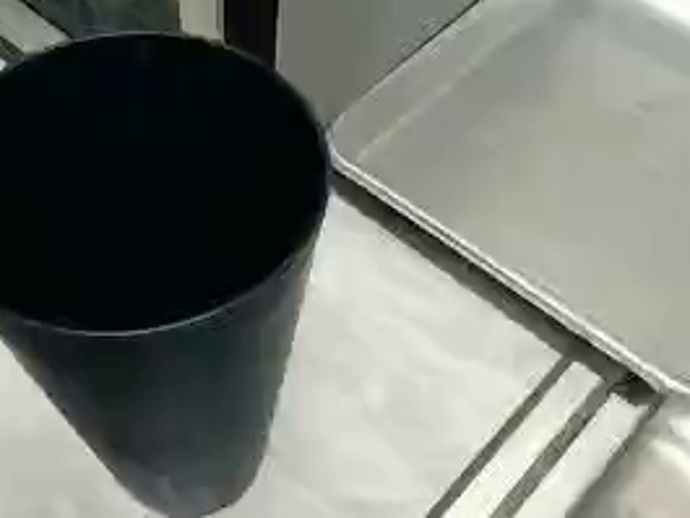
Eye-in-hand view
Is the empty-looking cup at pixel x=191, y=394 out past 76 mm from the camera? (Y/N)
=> Y.
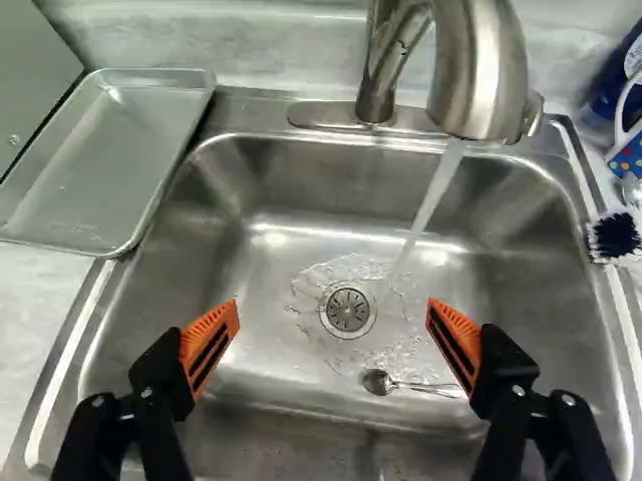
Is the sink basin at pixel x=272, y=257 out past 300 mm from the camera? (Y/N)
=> Y.
